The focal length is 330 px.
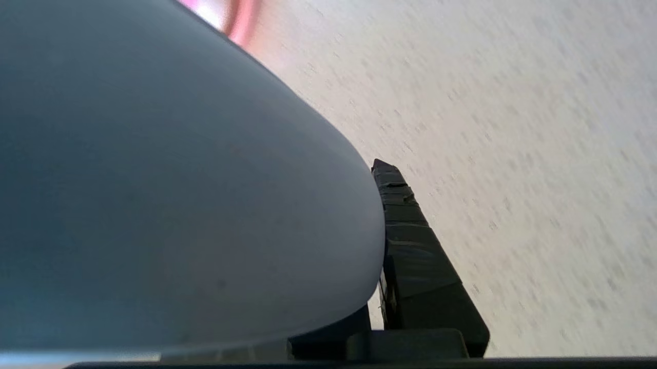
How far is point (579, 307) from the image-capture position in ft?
0.550

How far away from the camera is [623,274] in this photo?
0.513 feet

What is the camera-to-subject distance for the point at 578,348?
169 mm

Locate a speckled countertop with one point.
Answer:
(513, 154)

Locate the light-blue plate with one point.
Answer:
(169,204)

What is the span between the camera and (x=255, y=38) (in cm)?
35.3

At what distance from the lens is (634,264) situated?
0.154 m

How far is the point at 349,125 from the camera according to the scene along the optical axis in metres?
0.267

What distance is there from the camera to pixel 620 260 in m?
0.157
